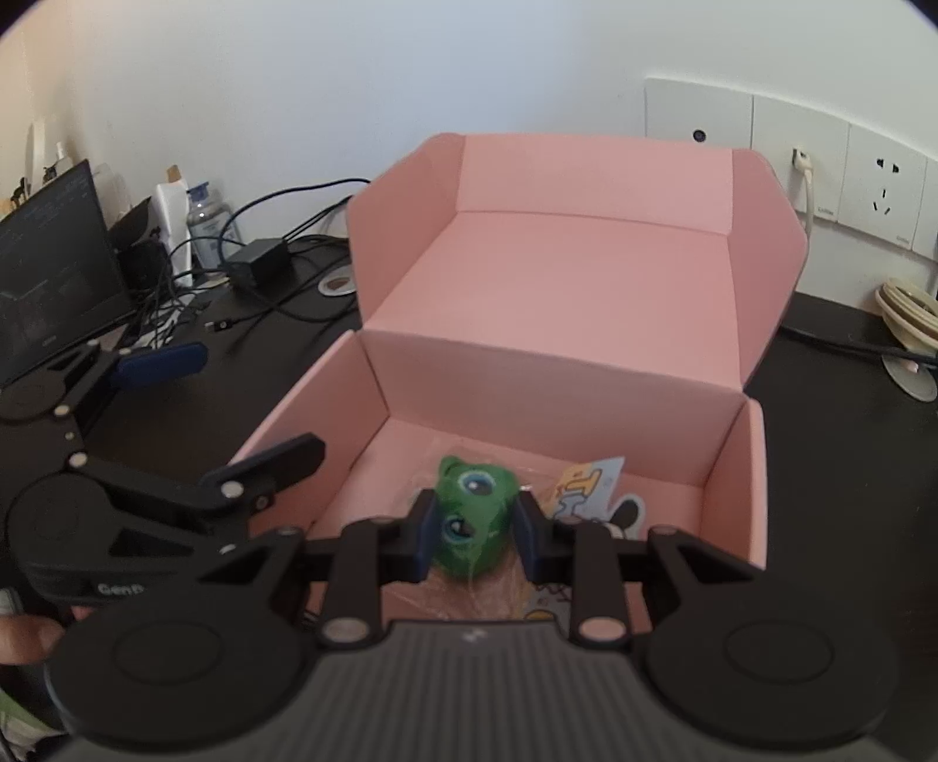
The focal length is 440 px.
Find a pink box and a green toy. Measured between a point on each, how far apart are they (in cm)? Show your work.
Pink box: pixel (564, 300), depth ≈ 17.7 cm
Green toy: pixel (473, 493), depth ≈ 15.1 cm
Difference across the image ≈ 8.4 cm
Depth difference = 17.7 - 15.1 = 2.6 cm
Straight-line distance = √(difference across the image² + depth difference²) = √(8.4² + 2.6²) = 8.8 cm
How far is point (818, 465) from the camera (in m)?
0.169
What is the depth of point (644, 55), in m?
0.232
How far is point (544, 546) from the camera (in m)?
0.098
